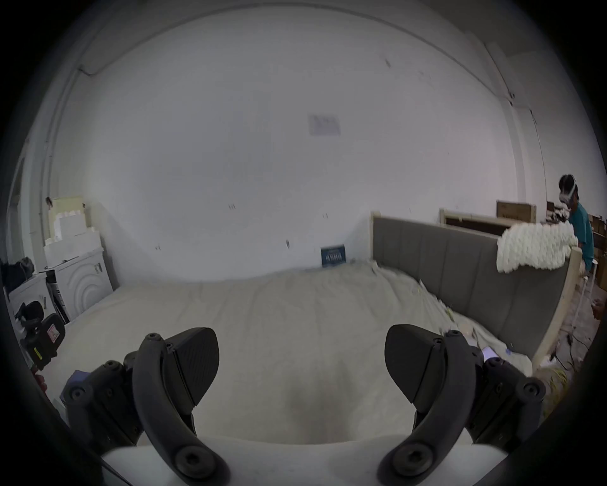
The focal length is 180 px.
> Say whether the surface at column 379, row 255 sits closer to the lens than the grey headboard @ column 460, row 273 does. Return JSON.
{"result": false}
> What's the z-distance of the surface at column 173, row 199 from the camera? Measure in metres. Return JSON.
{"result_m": 1.005}
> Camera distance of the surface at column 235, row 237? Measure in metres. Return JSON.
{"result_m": 1.133}
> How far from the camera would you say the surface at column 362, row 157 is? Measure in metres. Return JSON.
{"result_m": 1.164}
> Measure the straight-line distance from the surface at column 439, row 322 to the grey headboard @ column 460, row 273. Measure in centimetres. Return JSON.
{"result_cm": 18.9}
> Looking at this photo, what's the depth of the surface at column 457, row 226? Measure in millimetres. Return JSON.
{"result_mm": 1209}
